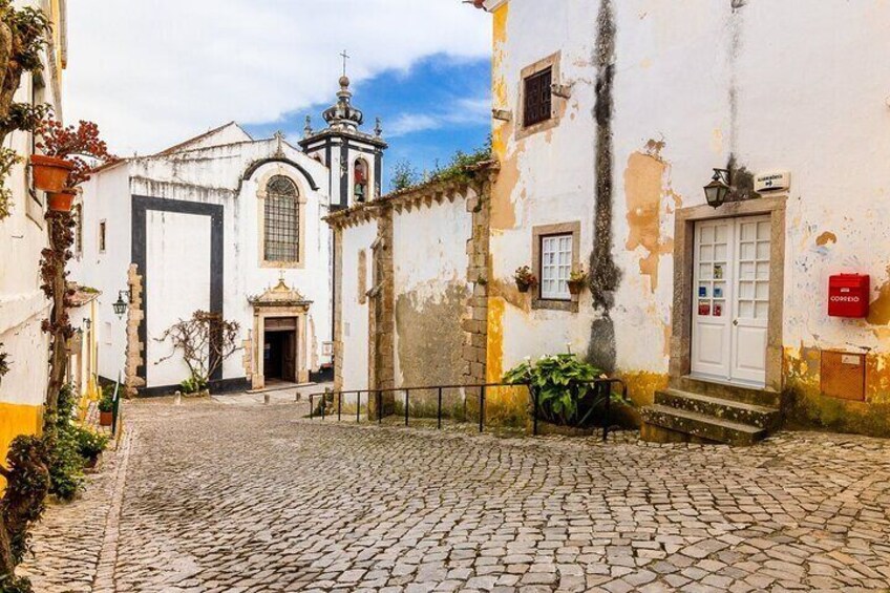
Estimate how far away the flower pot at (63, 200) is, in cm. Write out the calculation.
Edges: (46, 198), (75, 198)
True size ~ 31.6 cm
Apparent size = 75 - 46 = 29 px
Focal length ~ 600 px
Distance = focal length * true size / apparent size = 600 * 31.6 / 29 = 653.8 cm
